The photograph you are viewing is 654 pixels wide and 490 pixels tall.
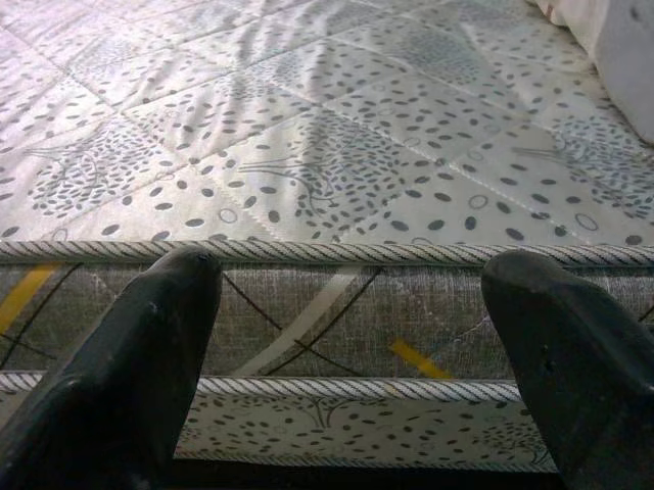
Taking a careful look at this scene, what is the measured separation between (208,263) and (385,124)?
7.87 inches

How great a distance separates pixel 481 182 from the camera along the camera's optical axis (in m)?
0.221

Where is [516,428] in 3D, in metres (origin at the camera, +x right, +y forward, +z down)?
(0.106, 0.236, 0.103)

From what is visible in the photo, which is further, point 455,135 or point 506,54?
point 506,54

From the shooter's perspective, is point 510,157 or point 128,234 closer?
point 128,234

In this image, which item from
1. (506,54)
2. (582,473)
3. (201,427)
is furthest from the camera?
(506,54)

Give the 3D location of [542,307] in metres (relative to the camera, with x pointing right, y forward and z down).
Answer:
(0.038, 0.075, 0.011)

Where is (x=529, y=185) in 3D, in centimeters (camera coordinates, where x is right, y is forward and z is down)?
(10.5, 21.9, -3.2)

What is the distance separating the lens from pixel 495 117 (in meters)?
0.274

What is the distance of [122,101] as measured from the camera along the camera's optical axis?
31.0 cm

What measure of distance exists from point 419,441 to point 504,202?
6.28 inches

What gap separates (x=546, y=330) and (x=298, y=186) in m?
0.165

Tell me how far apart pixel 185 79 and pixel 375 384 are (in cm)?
27.5

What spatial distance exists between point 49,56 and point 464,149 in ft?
1.281

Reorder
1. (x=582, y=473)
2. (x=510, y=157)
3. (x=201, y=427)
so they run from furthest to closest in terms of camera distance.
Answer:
(x=201, y=427) > (x=510, y=157) > (x=582, y=473)

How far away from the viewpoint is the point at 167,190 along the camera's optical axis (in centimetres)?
22.7

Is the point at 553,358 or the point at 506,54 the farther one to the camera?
the point at 506,54

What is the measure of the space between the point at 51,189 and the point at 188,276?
0.202 m

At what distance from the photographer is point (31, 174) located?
24.7cm

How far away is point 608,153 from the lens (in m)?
0.240

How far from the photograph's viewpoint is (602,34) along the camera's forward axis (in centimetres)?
30.3

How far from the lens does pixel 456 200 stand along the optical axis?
21.0 cm

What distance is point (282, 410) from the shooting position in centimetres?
24.1
